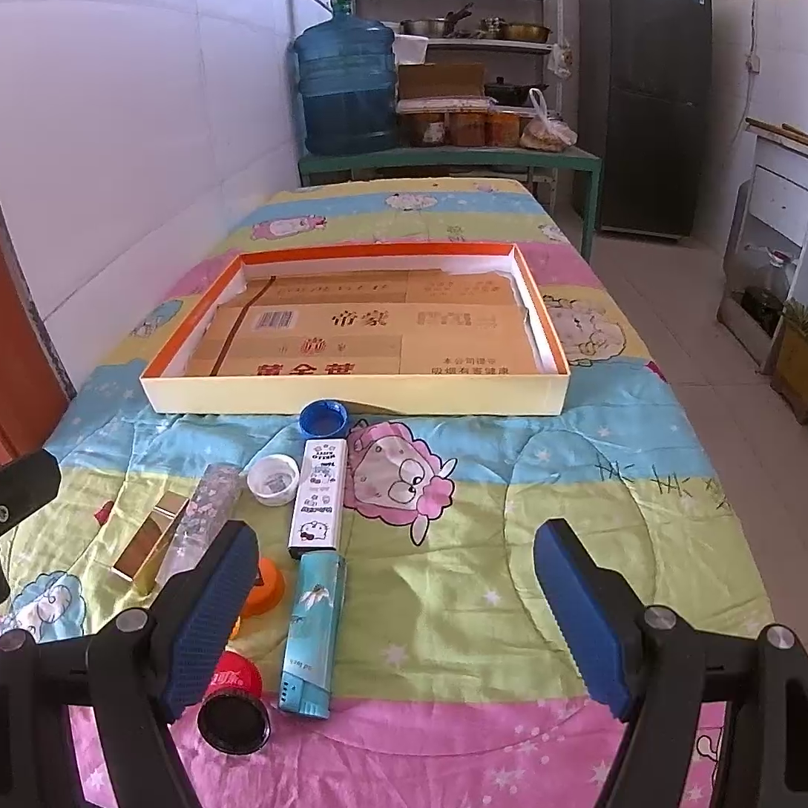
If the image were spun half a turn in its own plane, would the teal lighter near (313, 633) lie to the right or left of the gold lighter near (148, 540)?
left
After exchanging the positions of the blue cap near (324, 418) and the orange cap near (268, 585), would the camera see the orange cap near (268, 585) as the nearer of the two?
no
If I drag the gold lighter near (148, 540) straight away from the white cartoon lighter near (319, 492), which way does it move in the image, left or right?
left
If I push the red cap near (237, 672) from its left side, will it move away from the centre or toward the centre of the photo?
toward the centre
